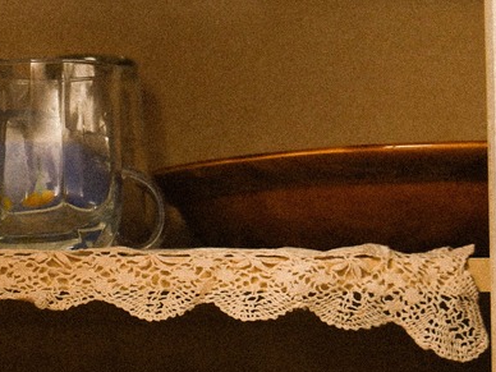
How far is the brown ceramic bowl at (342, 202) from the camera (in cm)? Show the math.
Edge pixels: (164, 195), (487, 195)
Actual span ≈ 18.9 cm
Span in pixels = 487 - 164 = 323 px
Focal length ≈ 1750 px
Depth = focal length × actual span / span in pixels = 1750 × 18.9 / 323 = 102.4 cm
